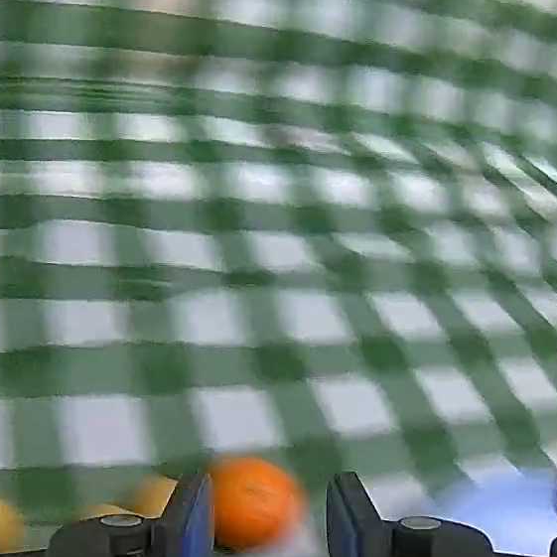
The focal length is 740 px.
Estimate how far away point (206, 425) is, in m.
0.33
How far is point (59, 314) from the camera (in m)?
0.34
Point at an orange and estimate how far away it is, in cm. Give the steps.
Location: (257, 500)
Edge pixels: (255, 457), (261, 545)
Size in pixels = √((261 − 255)² + (545 − 457)²) = 88 px
True size ≈ 3.6 cm
Depth = focal length × true size ÷ size in pixels = 740 × 3.6 ÷ 88 = 30.3 cm
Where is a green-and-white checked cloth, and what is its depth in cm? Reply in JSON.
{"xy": [136, 62], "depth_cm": 47.0}
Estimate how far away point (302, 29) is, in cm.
50.1
